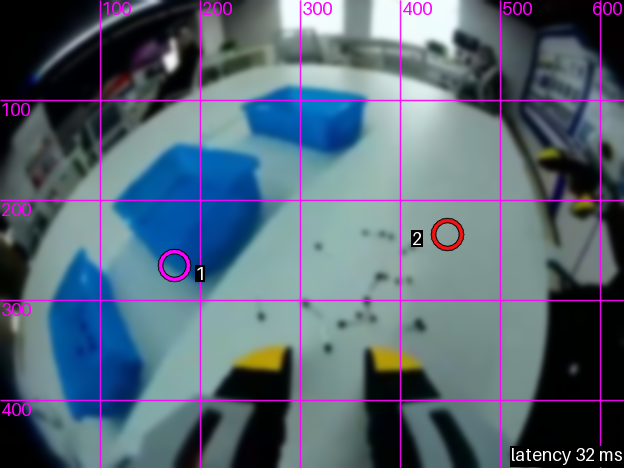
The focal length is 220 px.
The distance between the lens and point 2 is 7in.
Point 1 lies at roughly 6in from the camera.
